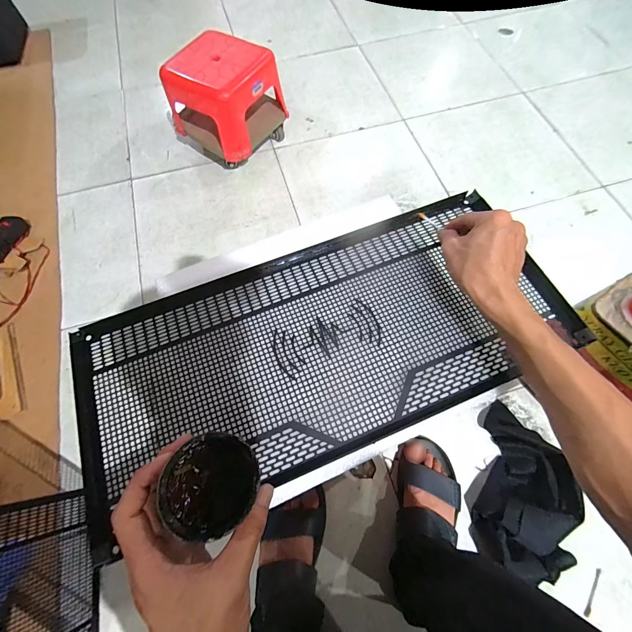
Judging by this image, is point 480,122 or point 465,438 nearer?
point 465,438

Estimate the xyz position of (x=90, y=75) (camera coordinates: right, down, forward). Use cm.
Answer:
(-72.0, -76.6, 98.5)

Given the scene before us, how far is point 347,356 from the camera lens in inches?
13.71

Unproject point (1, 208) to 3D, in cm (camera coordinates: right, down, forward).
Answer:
(-77.6, -26.6, 76.1)

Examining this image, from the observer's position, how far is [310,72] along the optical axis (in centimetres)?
98.7

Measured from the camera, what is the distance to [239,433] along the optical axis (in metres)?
0.318

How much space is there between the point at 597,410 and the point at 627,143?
1.044 m

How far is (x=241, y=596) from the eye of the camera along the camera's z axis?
19.8 centimetres

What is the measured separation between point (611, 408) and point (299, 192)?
748 millimetres

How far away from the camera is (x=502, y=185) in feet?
2.648

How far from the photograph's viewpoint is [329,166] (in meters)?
0.845

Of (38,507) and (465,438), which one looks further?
(465,438)

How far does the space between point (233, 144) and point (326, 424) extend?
70.7cm

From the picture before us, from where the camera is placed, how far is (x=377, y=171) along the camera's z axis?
0.839 metres

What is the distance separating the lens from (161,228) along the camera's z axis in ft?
2.546

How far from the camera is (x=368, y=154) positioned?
859mm

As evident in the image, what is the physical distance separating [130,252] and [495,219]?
2.542ft

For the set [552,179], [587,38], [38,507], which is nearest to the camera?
[38,507]

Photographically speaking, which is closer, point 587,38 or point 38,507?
point 38,507

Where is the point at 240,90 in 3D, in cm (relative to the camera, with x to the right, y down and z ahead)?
(-16.8, -50.2, 68.8)

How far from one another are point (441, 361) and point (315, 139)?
78.7 cm

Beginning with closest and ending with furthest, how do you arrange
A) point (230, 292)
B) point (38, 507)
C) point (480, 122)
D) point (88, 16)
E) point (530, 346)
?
1. point (530, 346)
2. point (230, 292)
3. point (38, 507)
4. point (480, 122)
5. point (88, 16)

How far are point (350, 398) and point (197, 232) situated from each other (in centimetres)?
63.2
